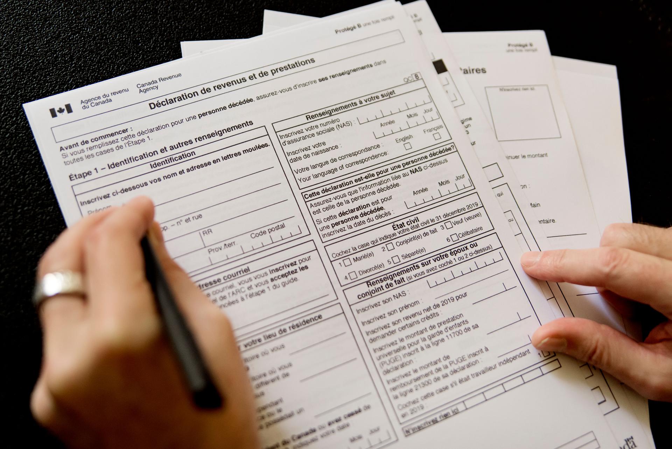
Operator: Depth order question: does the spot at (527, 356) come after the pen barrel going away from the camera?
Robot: Yes.
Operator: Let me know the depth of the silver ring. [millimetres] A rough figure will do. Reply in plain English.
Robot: It's 245 mm away.
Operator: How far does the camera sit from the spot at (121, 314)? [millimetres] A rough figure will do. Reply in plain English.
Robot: Approximately 223 mm.
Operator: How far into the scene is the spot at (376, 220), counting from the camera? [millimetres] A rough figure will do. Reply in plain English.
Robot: 355 mm, roughly.
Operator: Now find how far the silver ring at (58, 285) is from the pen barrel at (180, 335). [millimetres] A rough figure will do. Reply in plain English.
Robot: It comes to 68 mm.
